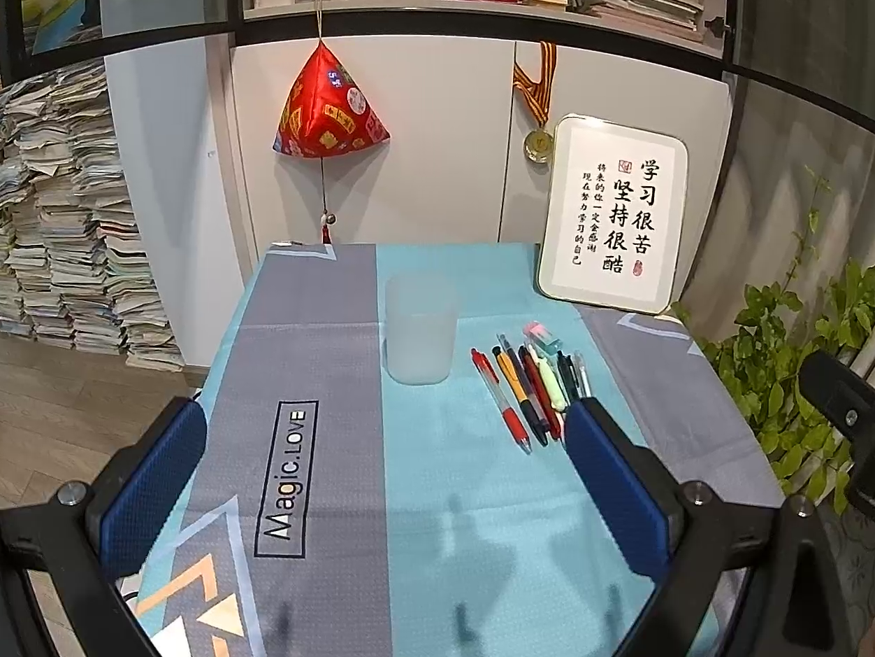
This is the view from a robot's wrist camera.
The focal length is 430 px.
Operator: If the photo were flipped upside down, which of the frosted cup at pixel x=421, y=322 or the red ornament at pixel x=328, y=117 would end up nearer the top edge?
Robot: the frosted cup
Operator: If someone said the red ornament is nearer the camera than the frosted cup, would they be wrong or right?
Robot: wrong
